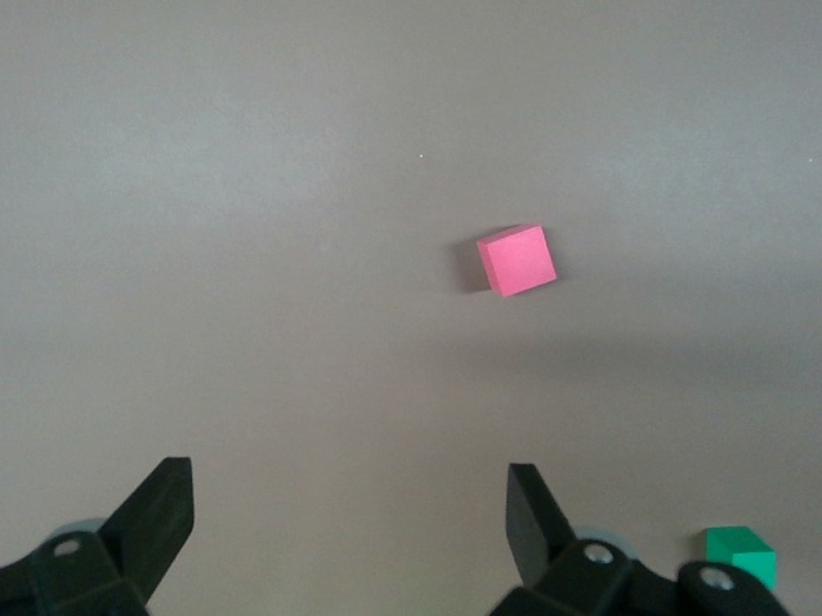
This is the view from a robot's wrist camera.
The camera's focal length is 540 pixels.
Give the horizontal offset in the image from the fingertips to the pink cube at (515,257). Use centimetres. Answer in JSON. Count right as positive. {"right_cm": 14.5}
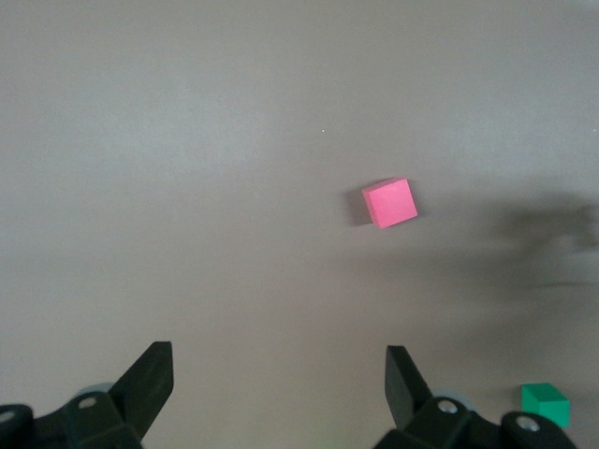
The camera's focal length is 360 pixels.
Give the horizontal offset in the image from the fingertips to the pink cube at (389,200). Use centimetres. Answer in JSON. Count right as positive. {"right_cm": 13.9}
